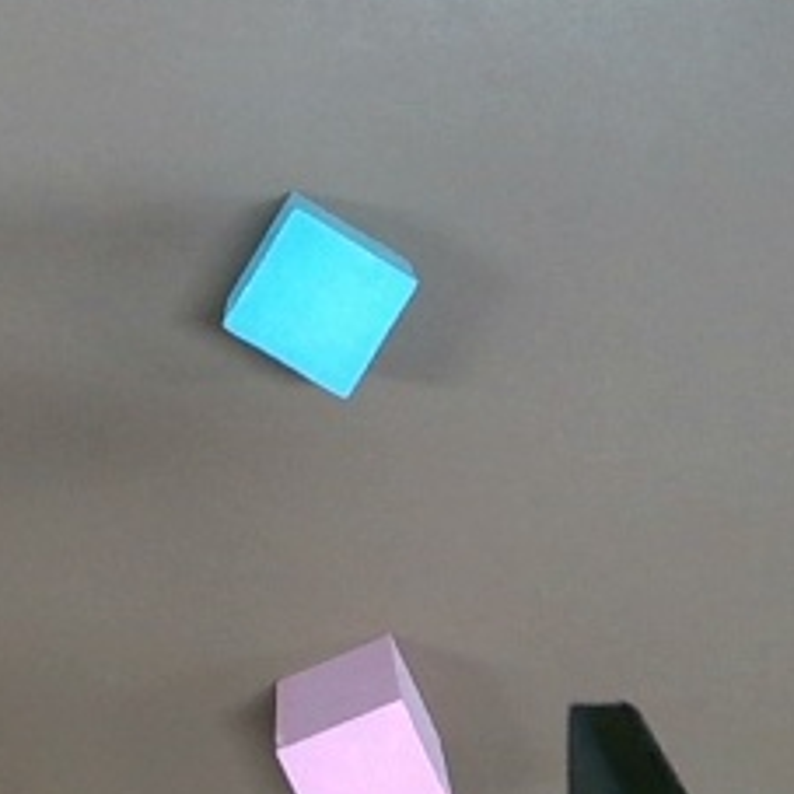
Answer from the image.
Input: Does the teal-blue foam cube at pixel 320,295 come in wider than 2.7 cm? Return a boolean.
Output: true
Input: Which direction in the image, down or up, should the teal-blue foam cube at pixel 320,295 be moved toward the pink cube at pixel 362,750?
Output: down
